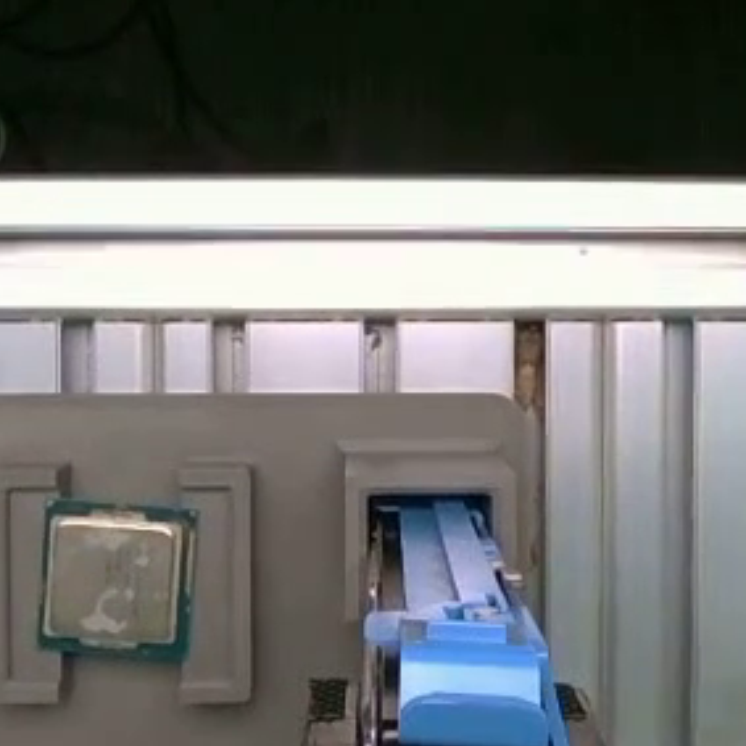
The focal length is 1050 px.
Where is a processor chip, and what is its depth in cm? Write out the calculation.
Position in the image: (117, 560)
Edges: (111, 652), (123, 508)
Apparent span = sqrt((123 - 111)**2 + (652 - 508)**2) = 144 px
Actual span ~ 3.6 cm
Distance from the camera = focal length * actual span / apparent span = 1050 * 3.6 / 144 = 26.2 cm
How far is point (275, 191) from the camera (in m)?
0.274
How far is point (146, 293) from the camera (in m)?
0.274
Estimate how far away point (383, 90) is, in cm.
109.3
